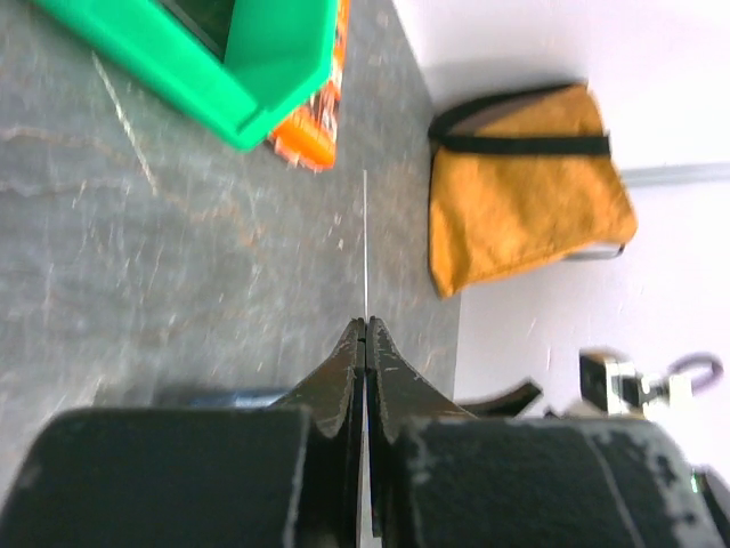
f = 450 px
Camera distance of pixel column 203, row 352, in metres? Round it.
I'd say 0.27 m.
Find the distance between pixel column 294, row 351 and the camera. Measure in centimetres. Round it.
It's roughly 35 cm from the lens.
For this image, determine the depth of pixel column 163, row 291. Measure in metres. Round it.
0.24 m, roughly.
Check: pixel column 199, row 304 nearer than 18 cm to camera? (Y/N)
N.
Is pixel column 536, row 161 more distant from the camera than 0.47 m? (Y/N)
Y.
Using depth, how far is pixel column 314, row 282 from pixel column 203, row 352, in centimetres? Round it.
The distance is about 13 cm.
